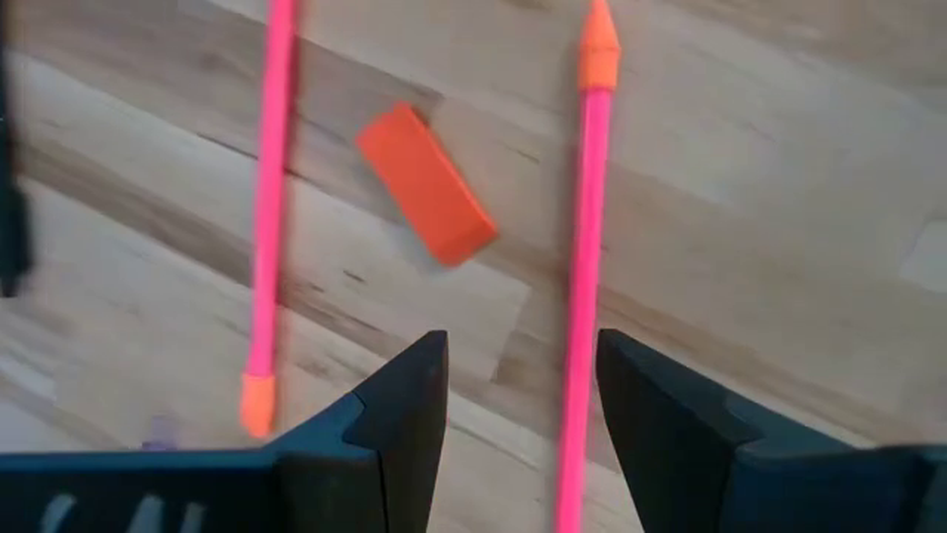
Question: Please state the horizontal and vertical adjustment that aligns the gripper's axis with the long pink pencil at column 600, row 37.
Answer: The alignment correction needed for the long pink pencil at column 600, row 37 in the gripper's own frame is 0.022 metres to the right and 0.069 metres up.

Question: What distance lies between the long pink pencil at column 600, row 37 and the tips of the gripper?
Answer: 0.088 metres from the fingertips.

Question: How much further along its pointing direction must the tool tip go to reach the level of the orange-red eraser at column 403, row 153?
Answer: Something like 0.057 metres.

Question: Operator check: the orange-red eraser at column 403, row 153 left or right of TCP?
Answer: Left!

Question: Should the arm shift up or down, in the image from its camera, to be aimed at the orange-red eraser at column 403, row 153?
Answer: It has to go up to point at the orange-red eraser at column 403, row 153.

